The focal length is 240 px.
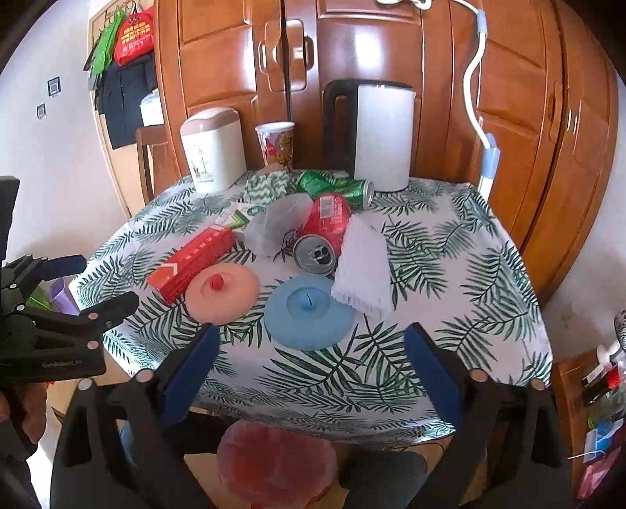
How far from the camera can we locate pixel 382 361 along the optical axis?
208 millimetres

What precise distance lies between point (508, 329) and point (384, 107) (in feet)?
1.348

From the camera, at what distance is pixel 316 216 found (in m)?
0.353

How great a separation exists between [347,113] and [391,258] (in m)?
0.301

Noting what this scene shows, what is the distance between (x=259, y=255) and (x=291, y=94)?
42.4 cm

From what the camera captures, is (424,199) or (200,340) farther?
(424,199)

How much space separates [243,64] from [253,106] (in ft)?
0.410

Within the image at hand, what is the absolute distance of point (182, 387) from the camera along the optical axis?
76 mm

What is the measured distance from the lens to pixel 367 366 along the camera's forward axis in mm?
206

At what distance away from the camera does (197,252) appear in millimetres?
302

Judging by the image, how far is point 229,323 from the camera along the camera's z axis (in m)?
0.251

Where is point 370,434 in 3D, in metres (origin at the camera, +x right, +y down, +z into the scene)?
(0.117, 0.338, 0.366)

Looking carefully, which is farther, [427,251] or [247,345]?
[427,251]

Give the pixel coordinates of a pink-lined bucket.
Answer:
(274, 462)

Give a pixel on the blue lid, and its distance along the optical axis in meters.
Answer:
(309, 309), 0.247 meters

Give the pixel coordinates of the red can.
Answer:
(325, 231)

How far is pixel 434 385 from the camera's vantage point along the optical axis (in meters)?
0.080

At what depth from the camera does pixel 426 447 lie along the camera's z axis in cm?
62.8

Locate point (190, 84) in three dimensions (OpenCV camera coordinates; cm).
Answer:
(-33.4, -49.1, 48.2)

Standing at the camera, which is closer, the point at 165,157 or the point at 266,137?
the point at 266,137
